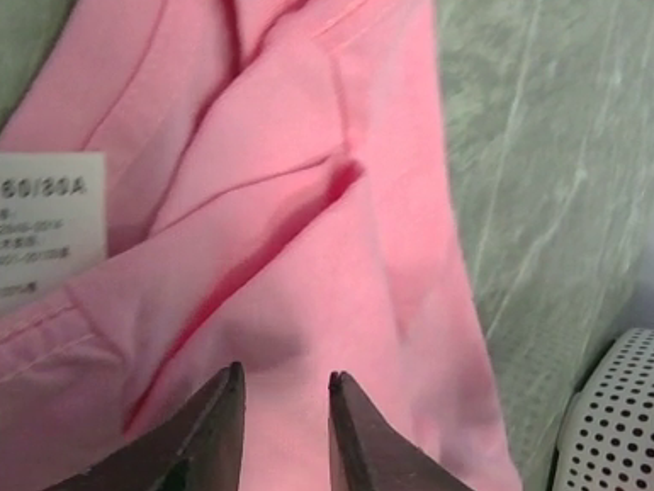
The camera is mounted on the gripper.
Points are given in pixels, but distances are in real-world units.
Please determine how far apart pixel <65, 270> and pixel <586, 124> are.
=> 337 mm
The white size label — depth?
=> 116 mm
